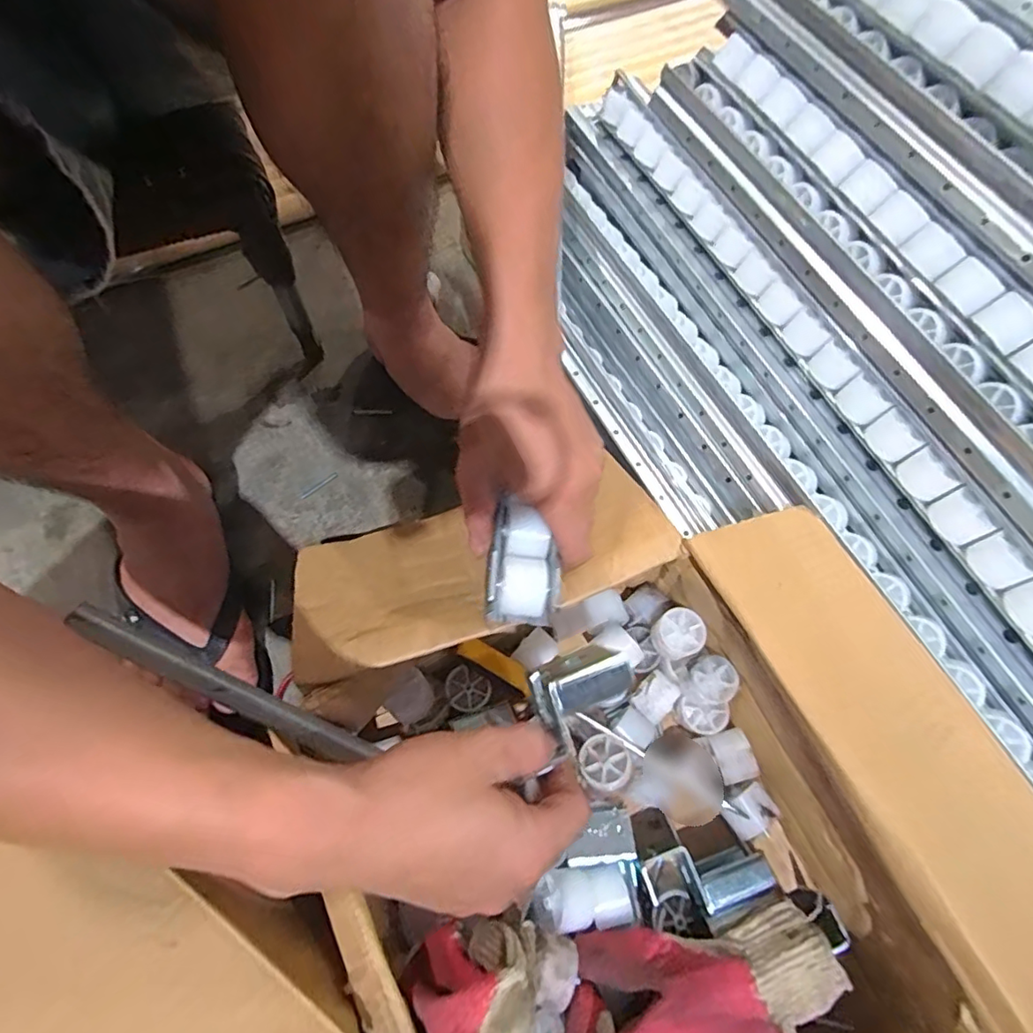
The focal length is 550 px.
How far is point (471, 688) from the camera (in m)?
0.41
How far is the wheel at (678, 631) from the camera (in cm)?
40.5
